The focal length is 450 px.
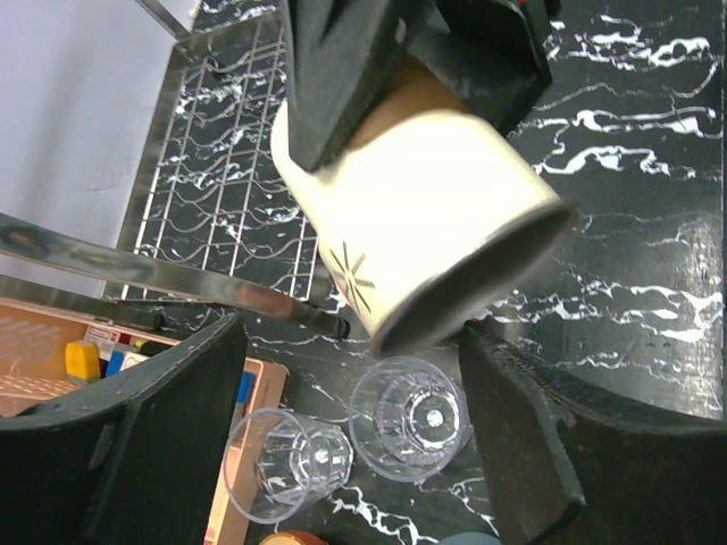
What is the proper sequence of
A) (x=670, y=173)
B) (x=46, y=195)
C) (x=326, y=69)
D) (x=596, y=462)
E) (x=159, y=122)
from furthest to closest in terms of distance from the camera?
1. (x=159, y=122)
2. (x=46, y=195)
3. (x=670, y=173)
4. (x=326, y=69)
5. (x=596, y=462)

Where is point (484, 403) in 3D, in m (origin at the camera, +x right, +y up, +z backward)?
(0.035, -0.034, -0.119)

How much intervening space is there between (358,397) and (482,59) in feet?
1.025

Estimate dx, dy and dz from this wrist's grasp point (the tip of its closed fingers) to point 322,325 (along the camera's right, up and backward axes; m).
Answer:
(-0.029, -0.027, -0.263)

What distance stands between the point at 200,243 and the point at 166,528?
20.36 inches

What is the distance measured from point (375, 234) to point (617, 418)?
0.237 feet

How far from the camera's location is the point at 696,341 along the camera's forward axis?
0.323 m

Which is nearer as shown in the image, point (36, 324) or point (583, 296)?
point (583, 296)

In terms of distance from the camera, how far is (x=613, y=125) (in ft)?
1.294

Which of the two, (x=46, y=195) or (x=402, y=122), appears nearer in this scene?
(x=402, y=122)

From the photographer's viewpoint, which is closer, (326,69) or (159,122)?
(326,69)

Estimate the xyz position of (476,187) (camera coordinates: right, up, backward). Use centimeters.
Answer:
(3.1, 2.3, -11.5)

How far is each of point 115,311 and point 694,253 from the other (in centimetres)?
56.6

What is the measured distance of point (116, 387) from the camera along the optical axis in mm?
87

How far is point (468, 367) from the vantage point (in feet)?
0.448

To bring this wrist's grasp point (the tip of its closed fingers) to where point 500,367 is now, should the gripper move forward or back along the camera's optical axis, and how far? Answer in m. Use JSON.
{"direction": "back", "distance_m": 0.044}

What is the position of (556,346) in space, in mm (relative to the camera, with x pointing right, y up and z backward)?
(164, -58, -361)

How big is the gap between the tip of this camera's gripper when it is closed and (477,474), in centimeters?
27.2

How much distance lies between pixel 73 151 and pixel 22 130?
0.203 feet

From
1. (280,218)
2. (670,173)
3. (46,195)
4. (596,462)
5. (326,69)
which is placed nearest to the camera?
(596,462)

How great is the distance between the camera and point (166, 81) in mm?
713

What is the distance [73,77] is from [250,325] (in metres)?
0.439

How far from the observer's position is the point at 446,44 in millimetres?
196

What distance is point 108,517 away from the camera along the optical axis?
0.234ft

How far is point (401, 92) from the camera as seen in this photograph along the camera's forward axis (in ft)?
0.428

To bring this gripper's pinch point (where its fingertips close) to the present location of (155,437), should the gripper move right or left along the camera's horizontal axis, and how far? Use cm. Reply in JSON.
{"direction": "left", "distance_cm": 3.7}

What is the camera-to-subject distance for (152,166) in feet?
2.183
